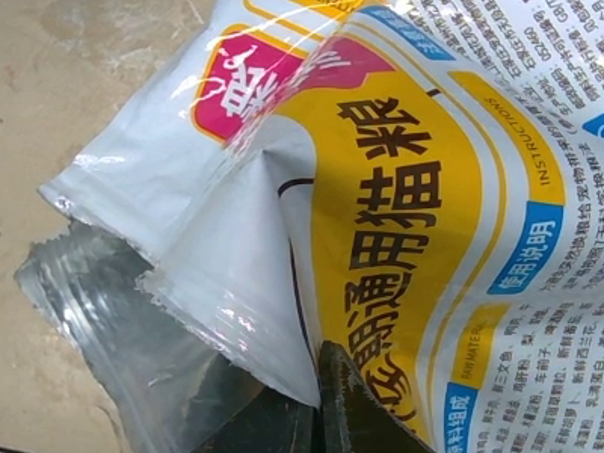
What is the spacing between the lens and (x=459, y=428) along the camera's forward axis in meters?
0.189

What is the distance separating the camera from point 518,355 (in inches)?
7.25

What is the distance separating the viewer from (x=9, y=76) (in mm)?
399

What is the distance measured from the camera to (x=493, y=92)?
175 millimetres

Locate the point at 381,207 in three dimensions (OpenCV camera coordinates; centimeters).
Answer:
(1.8, -0.4, 14.4)

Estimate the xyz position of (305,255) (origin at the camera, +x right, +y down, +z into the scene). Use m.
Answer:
(0.001, 0.006, 0.133)

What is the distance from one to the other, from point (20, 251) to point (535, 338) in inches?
12.85

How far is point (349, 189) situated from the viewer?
5.54 inches

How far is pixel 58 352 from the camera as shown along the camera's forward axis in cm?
40.5

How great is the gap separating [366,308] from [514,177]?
0.155 feet

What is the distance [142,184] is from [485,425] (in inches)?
4.94

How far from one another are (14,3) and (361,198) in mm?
334

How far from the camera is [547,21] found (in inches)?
7.86

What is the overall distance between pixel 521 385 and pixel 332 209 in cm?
9.0

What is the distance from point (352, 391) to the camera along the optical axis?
0.111 meters

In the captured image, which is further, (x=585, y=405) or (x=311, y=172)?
(x=585, y=405)

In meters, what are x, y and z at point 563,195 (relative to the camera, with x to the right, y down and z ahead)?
(0.065, -0.008, 0.160)

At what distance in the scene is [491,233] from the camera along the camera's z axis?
0.508 ft

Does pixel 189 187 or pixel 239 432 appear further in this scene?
pixel 189 187

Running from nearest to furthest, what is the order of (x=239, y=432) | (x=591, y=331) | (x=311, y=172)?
(x=239, y=432) < (x=311, y=172) < (x=591, y=331)

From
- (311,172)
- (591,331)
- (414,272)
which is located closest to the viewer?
(311,172)

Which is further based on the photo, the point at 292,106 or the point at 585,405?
the point at 585,405
